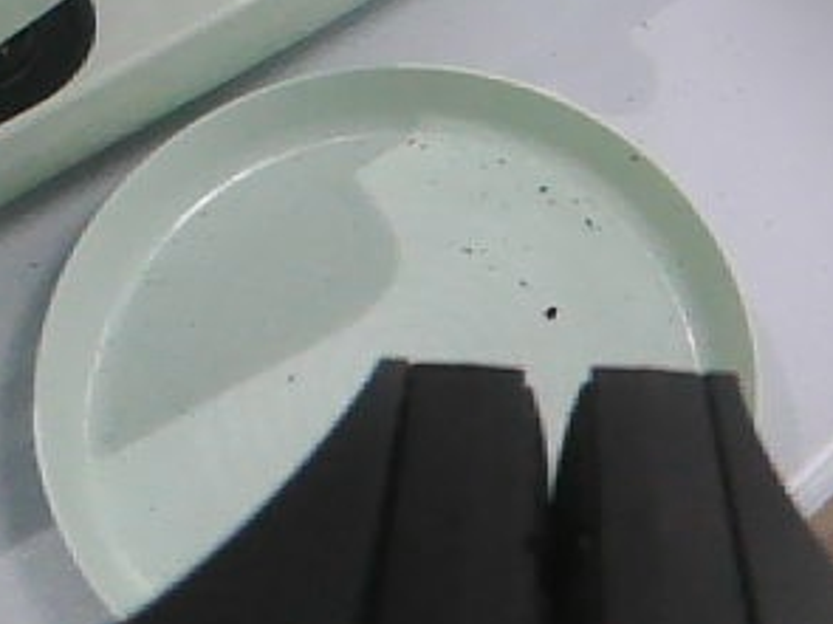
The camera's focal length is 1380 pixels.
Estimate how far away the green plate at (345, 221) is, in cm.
37.0
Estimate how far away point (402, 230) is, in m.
0.40
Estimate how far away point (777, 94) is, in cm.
45.0
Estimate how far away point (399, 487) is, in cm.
9.5
